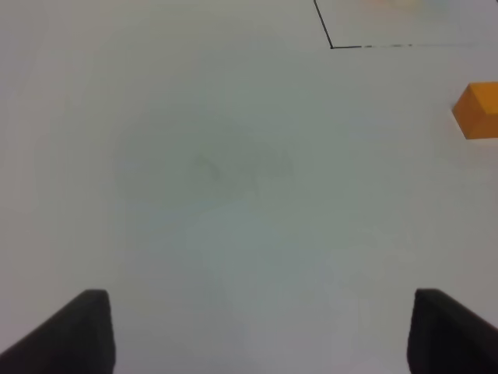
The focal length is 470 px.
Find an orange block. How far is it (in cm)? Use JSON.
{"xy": [476, 109], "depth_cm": 43.3}
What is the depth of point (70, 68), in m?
0.46
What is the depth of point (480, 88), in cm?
43.9
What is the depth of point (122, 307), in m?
0.32
